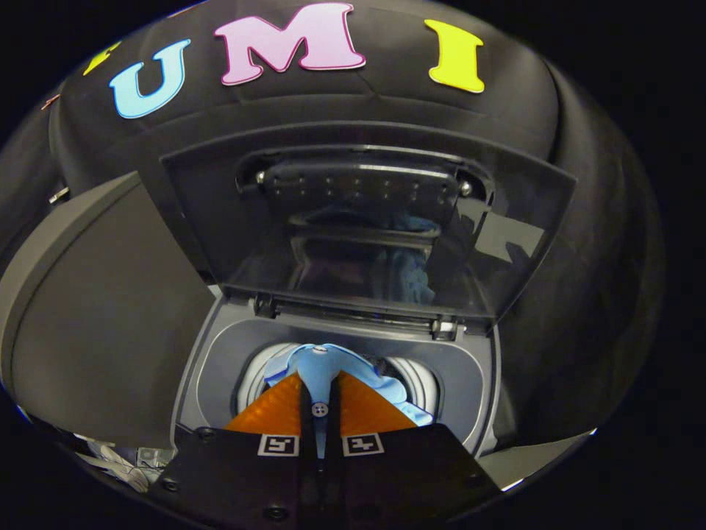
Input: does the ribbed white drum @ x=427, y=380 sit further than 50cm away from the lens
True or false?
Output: false
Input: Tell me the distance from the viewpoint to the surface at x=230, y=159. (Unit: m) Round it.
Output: About 0.17m from the camera.
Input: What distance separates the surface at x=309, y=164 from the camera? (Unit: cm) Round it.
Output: Around 17cm.
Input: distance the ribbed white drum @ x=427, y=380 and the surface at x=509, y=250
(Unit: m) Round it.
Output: Approximately 0.27m.
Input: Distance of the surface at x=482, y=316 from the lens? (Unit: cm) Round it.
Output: It's roughly 29cm from the lens.
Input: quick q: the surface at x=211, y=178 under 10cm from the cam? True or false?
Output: false
